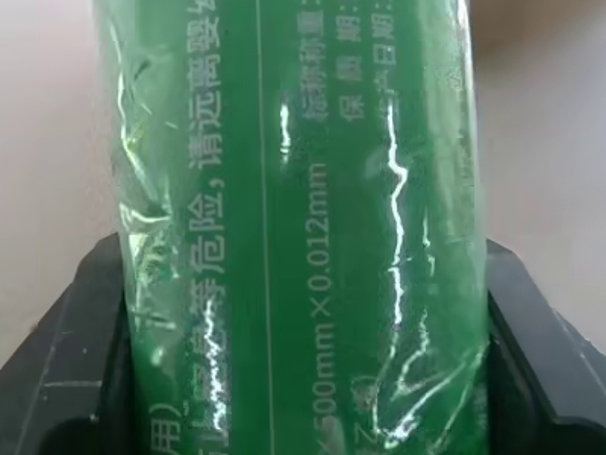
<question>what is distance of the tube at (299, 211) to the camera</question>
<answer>59 millimeters</answer>
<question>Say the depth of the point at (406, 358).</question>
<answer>61 millimeters</answer>
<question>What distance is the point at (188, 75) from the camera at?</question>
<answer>60 millimeters</answer>
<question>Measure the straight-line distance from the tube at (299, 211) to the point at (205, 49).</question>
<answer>19 millimeters</answer>
